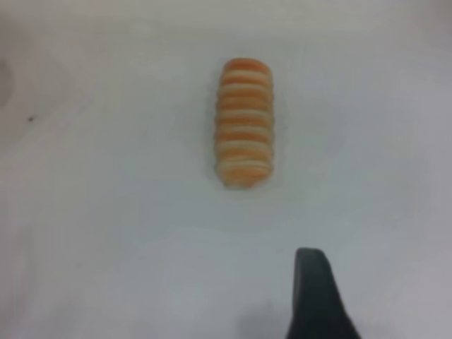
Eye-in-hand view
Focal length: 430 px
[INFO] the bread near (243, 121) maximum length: 14.1 centimeters
